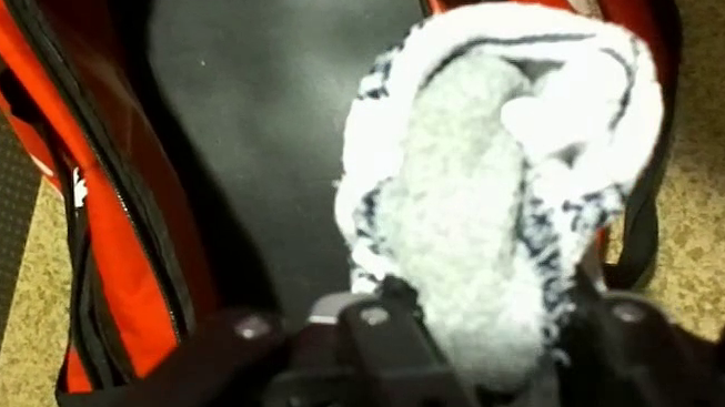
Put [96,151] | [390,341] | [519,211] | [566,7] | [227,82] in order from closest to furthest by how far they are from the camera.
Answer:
[390,341], [519,211], [96,151], [566,7], [227,82]

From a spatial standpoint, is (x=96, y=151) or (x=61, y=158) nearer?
(x=96, y=151)

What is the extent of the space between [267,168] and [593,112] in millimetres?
453

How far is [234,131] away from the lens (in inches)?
22.97

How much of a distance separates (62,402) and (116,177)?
0.142 metres

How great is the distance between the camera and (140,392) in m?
0.105

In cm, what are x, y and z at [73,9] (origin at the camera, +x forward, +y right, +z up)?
(54.4, -19.6, 13.2)

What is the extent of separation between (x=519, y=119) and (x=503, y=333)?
3.8 cm

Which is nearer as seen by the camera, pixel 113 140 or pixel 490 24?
pixel 490 24

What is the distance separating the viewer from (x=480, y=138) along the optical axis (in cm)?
14.4

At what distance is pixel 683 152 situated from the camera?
529mm

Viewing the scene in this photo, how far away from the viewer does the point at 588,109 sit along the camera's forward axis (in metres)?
0.142

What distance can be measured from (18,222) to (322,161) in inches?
52.04

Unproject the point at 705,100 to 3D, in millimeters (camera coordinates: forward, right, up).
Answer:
(521, 215, 65)

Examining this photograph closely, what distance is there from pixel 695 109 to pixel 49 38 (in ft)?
1.274

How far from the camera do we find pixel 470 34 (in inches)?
5.87

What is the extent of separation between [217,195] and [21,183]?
4.073 feet

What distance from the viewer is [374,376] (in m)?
0.106

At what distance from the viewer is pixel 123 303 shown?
417mm

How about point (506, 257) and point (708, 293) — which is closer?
point (506, 257)

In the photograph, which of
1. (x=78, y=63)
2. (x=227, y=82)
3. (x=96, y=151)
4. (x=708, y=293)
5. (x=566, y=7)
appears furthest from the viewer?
(x=227, y=82)

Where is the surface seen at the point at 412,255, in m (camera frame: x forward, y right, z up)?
(0.139, 0.008, -0.009)

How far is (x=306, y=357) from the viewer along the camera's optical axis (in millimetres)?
124
